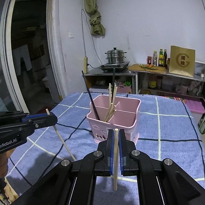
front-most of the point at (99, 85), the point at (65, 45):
the point at (65, 45)
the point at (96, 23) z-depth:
131 cm
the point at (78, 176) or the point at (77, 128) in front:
the point at (78, 176)
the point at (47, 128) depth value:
45 cm
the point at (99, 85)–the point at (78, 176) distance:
152 cm
